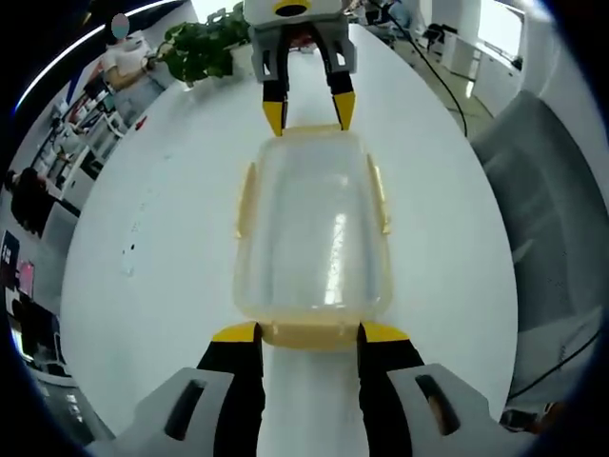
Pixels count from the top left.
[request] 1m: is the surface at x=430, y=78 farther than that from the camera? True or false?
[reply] True
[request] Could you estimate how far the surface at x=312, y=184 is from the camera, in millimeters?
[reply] 241mm
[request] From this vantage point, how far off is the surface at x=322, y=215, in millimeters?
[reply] 227mm
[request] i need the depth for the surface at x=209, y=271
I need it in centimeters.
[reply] 22.1cm
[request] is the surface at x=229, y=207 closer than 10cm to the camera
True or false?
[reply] False
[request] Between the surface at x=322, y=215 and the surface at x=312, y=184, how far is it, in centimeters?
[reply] 4.3cm
